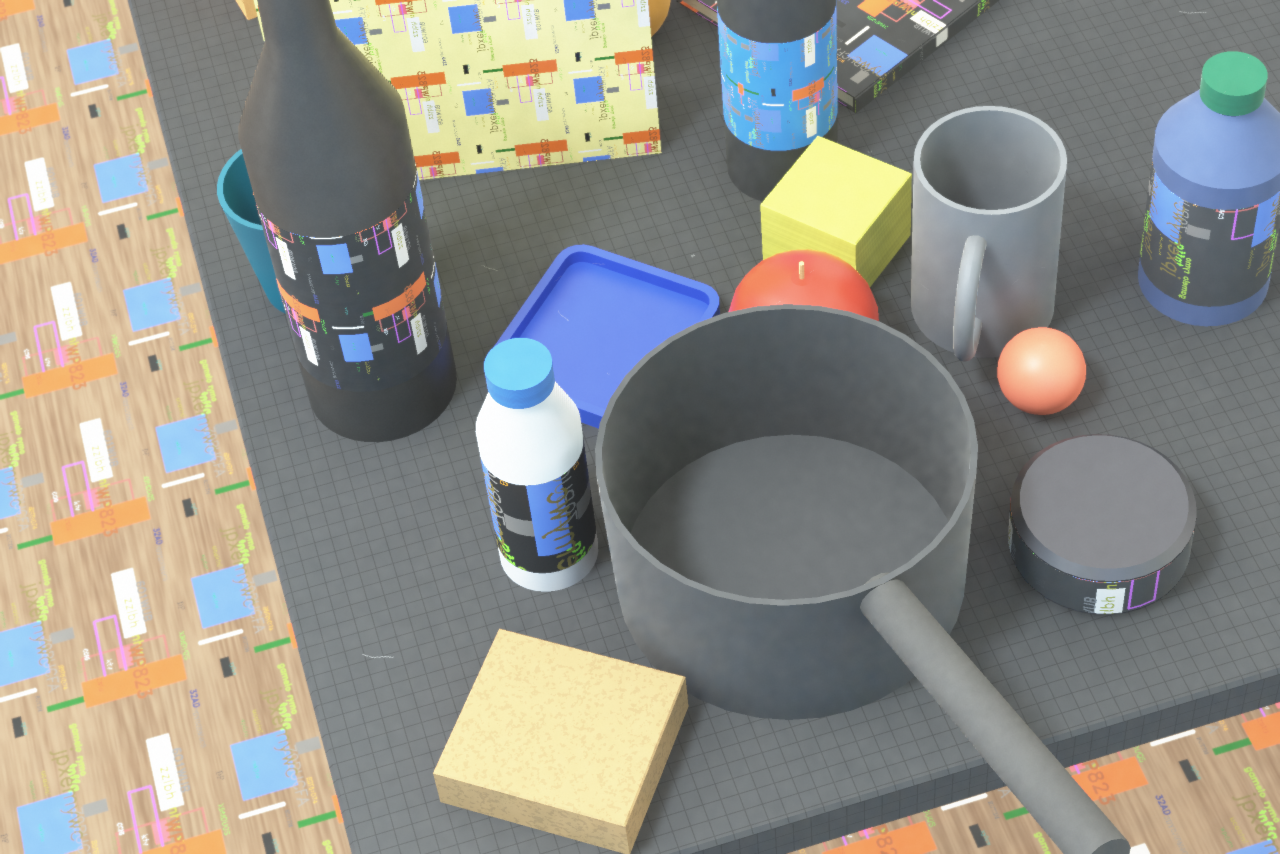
- What's the z-distance of the pot located at (811, 508) from the camera? Round it. Reply in plain English.
- The distance from the camera to the pot located at (811, 508) is 1.2 m.
- Depth of the block located at (839, 208) from the viewer? Round it. Reply in plain English.
- Seen from the camera, the block located at (839, 208) lies at a depth of 1.3 m.
- Distance of the ball located at (1041, 371) from the lens? Round it. Reply in plain English.
- The depth of the ball located at (1041, 371) is 1.2 m.
- Find the distance between the bottle located at (1214, 198) and the camera. Round it. Reply in plain English.
- The depth of the bottle located at (1214, 198) is 1.2 m.
- From where this photo was taken, how far away is the spot at pixel (611, 463)? Round it. Reply in plain English.
- The z-distance from the camera to the spot at pixel (611, 463) is 1.2 m.
- What's the camera depth reading for the spot at pixel (164, 554)? Round it. Reply in plain English.
- The spot at pixel (164, 554) sits 2.4 m from the camera.
- what is distance of the spot at pixel (733, 400) to the camera
Round it. Reply in plain English.
- In this image, the depth of the spot at pixel (733, 400) is roughly 1.2 m.
- Q: distance between the spot at pixel (164, 554) and the pot located at (811, 508)? Round it. Reply in plain English.
- Measured point to point, the spot at pixel (164, 554) and the pot located at (811, 508) are 1.3 m apart.
